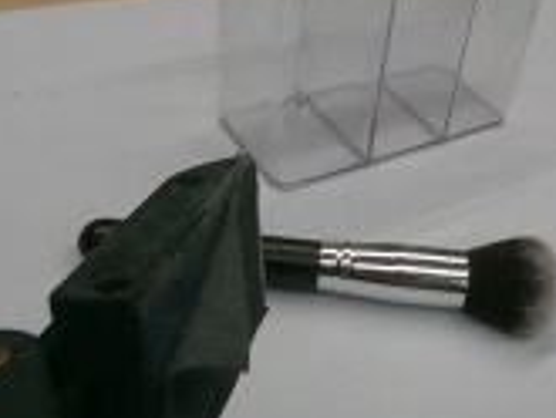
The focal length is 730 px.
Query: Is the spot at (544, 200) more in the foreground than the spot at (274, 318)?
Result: Nope
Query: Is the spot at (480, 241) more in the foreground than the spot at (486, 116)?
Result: Yep
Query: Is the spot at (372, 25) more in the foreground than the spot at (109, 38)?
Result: Yep
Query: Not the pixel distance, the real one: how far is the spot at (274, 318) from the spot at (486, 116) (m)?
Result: 0.152 m
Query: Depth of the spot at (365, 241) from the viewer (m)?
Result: 0.278 m
